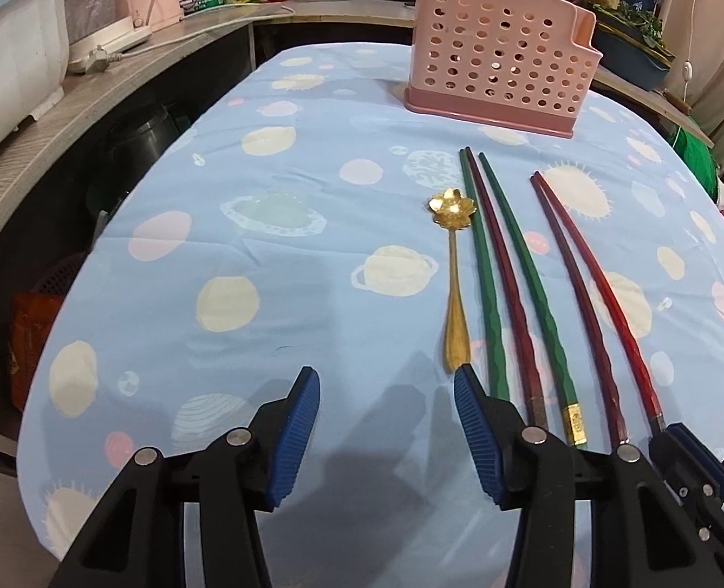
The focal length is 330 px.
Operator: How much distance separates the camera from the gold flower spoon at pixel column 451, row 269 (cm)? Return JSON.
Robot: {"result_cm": 17.6}
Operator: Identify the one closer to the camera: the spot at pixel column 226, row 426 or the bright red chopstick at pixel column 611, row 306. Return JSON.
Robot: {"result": "spot at pixel column 226, row 426"}
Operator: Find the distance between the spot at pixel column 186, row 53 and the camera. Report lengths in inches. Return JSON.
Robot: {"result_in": 11.2}
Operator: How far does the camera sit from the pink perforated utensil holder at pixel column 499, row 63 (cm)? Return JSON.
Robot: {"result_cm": 22.5}
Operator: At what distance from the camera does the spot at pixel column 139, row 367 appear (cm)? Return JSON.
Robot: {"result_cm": 14.0}
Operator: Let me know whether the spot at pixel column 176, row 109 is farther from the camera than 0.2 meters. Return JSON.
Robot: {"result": true}
